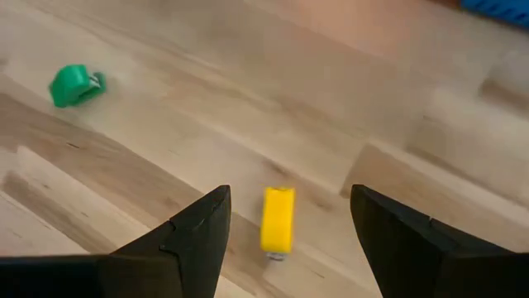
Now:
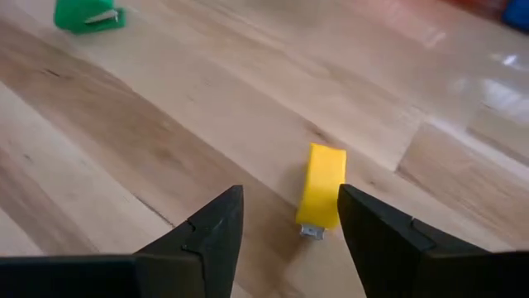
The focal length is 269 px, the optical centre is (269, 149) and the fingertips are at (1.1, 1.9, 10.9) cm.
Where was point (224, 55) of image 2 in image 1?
[190, 103]
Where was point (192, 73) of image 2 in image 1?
[169, 127]
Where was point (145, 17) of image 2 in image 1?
[120, 77]
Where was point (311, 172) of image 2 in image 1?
[266, 212]
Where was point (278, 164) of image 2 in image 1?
[248, 198]
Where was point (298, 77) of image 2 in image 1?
[254, 116]
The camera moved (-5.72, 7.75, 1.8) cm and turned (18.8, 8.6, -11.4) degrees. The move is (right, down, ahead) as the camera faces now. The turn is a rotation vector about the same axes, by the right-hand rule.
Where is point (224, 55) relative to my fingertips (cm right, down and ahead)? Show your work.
In image 1: (190, 103)
Lens distortion: small
Without the rotation = (190, 103) rotated by (-18.8, -8.6, 11.4) degrees = (147, 172)
Disparity in y = 172 - 55 = 117 px
Pixels from centre = 172 - 149 = 23 px
Depth = (focal length × move down - pixels from centre × move ahead) / disparity = (269 × 7.75 - 23 × 1.8) / 117 = (2084.75 - 41.4) / 117 = 2043.35 / 117 = 17.5 cm
Right of the camera = (x - centre x) × depth / focal length = (224 - 269) × 17.5 / 269 = -2.9 cm
Down from the camera = (y - centre y) × depth / focal length = (55 - 149) × 17.5 / 269 = -6.1 cm
From the fingertips = (right, down, depth) - fingertips = (-2.9, -6.1, 17.5) - (1.1, 1.9, 10.9) = (-4.0, -8.0, 6.6) cm
If I closed now, would that point be between the fingertips? no
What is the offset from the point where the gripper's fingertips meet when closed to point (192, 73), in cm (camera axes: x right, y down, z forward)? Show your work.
In image 1: (169, 127)
Lens distortion: small
Without the rotation = (169, 127) rotated by (-18.8, -8.6, 11.4) degrees = (116, 192)
Disparity in y = 192 - 73 = 119 px
Pixels from centre = 192 - 149 = 43 px
Depth = (focal length × move down - pixels from centre × move ahead) / disparity = (269 × 7.75 - 43 × 1.8) / 119 = (2084.75 - 77.4) / 119 = 2007.35 / 119 = 16.9 cm
Right of the camera = (x - centre x) × depth / focal length = (192 - 269) × 16.9 / 269 = -4.8 cm
Down from the camera = (y - centre y) × depth / focal length = (73 - 149) × 16.9 / 269 = -4.8 cm
From the fingertips = (right, down, depth) - fingertips = (-4.8, -4.8, 16.9) - (1.1, 1.9, 10.9) = (-5.9, -6.7, 6.0) cm
If I closed now, would that point be between the fingertips? no
